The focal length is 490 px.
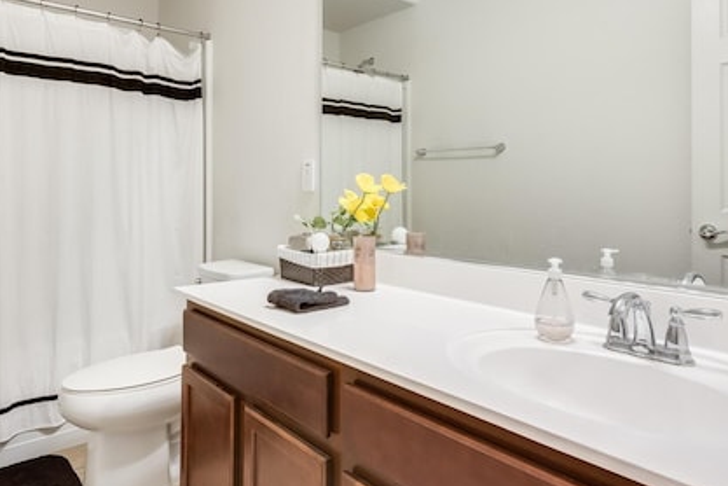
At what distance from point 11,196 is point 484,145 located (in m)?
1.89

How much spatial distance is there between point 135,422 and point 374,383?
1220 millimetres

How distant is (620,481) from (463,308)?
0.72 metres

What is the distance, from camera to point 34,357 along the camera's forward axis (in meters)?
2.09

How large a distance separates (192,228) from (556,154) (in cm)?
185

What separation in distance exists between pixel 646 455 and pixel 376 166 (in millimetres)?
1242

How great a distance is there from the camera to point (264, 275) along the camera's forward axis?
78.6 inches

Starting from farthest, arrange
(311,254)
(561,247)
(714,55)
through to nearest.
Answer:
(311,254), (561,247), (714,55)

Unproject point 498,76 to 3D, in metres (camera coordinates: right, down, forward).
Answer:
(0.37, -0.47, 1.33)

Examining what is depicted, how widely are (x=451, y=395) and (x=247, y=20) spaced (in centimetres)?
199

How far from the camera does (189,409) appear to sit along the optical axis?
1.47 meters

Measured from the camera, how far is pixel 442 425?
30.7 inches

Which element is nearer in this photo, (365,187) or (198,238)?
(365,187)

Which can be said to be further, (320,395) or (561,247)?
(561,247)

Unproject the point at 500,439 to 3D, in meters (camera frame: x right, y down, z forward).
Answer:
(0.19, 0.27, 0.71)

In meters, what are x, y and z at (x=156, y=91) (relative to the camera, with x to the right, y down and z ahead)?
(-1.01, -0.74, 2.30)

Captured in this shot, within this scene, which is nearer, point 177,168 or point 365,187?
point 365,187

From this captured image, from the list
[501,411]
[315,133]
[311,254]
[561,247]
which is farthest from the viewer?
[315,133]

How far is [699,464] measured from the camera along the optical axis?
0.56 meters

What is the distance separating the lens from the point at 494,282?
132 centimetres

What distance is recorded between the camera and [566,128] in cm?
120

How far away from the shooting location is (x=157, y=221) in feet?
7.77

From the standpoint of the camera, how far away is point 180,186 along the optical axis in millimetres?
2428
